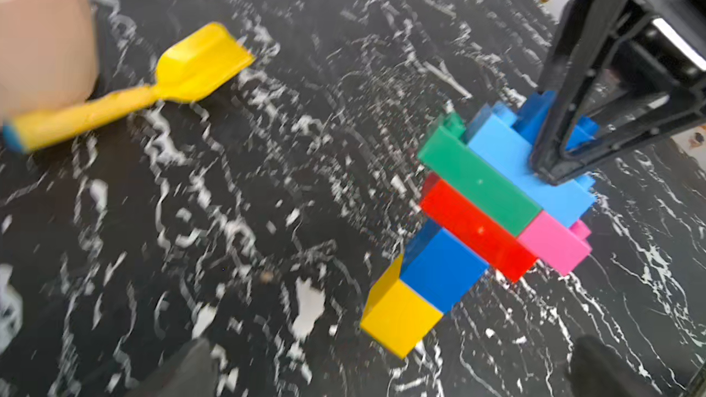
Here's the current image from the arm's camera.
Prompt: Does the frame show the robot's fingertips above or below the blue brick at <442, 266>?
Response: In the frame, the robot's fingertips are below the blue brick at <442, 266>.

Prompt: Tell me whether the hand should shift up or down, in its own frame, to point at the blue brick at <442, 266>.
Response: Move down.

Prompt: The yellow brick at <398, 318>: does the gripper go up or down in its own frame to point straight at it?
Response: Move the gripper down.

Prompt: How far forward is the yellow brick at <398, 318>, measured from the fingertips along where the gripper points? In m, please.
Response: About 0.088m, forward only.

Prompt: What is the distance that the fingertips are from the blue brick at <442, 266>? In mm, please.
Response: My estimate: 106mm.

